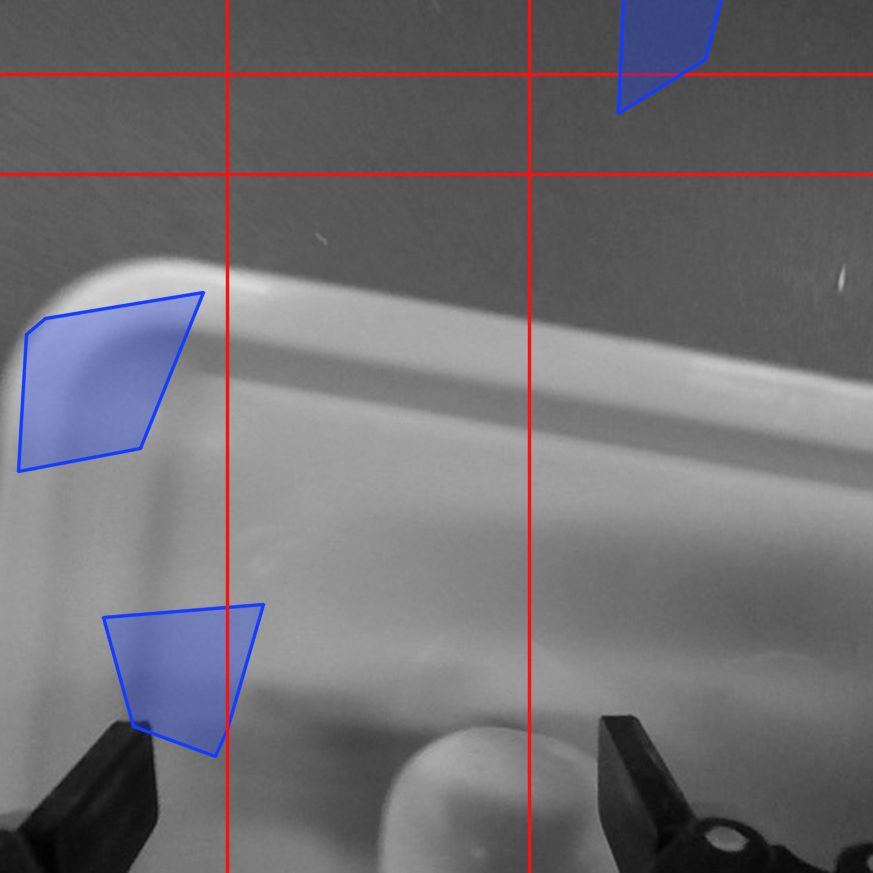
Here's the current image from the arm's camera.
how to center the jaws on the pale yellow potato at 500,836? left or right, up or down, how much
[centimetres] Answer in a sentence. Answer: Translate 2.9 cm to the right and 3.2 cm down.
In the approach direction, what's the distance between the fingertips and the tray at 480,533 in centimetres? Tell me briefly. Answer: Still 3.8 cm.
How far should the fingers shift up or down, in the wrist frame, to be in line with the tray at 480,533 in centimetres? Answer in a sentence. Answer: You need 4.5 cm up.
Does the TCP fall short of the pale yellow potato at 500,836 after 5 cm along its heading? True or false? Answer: False
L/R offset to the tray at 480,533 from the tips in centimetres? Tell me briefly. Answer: Approximately 2.4 cm to the right.
